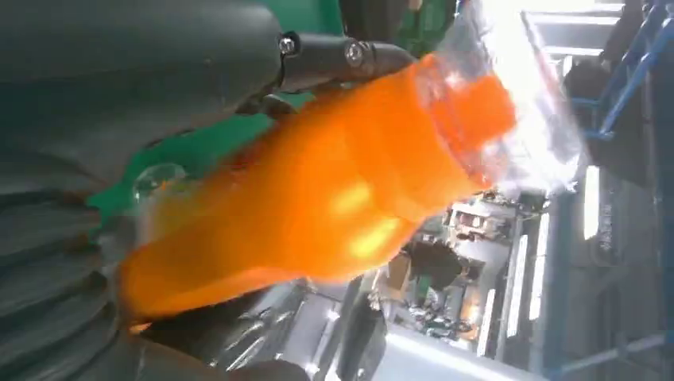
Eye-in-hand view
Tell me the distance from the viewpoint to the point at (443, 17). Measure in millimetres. 2975 millimetres.
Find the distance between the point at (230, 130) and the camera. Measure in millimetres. 490 millimetres.
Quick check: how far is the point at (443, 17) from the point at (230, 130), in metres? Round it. 3.07 metres.
